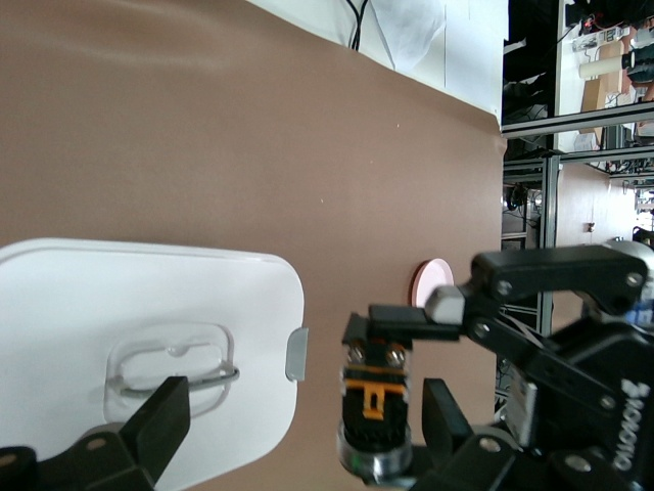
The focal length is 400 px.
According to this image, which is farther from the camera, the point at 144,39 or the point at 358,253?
the point at 358,253

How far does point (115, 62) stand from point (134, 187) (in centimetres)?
14.4

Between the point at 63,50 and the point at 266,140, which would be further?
the point at 266,140

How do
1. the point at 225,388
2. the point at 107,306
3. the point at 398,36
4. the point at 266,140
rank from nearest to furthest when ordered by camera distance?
the point at 107,306 → the point at 225,388 → the point at 266,140 → the point at 398,36

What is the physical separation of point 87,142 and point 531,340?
1.579ft

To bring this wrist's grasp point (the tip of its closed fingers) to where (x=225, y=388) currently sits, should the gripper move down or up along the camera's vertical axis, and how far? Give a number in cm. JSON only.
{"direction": "down", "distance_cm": 8.1}

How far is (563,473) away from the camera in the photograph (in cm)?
9.2

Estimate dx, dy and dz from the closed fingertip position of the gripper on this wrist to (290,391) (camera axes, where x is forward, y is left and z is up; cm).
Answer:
(30.8, 3.7, -10.6)

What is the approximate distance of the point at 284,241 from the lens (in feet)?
2.14

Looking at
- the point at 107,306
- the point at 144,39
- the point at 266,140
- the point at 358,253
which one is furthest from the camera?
the point at 358,253

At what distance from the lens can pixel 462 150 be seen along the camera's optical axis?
3.515 ft

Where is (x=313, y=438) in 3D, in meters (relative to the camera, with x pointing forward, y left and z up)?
(0.724, 0.031, -0.346)

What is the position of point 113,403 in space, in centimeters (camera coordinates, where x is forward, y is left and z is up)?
(33.2, 18.3, -13.0)

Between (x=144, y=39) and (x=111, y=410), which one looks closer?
(x=111, y=410)

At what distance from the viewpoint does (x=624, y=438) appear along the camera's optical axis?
130mm

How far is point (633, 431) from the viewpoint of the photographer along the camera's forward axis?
0.423 ft

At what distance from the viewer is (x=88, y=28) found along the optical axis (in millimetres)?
436

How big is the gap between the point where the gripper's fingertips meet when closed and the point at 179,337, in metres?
0.25

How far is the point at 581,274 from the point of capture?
14.1cm

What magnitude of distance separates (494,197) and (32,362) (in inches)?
48.37

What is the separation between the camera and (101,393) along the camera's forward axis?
0.32 metres

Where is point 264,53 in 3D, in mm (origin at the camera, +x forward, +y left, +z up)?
(604, 101, 301)

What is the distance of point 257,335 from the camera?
0.43 metres

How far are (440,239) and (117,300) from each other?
0.83 m

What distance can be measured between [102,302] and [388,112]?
68.4 centimetres

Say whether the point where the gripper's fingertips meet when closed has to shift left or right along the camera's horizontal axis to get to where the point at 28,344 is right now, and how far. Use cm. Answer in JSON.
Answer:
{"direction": "left", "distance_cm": 21.1}

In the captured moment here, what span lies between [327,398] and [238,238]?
36.0cm
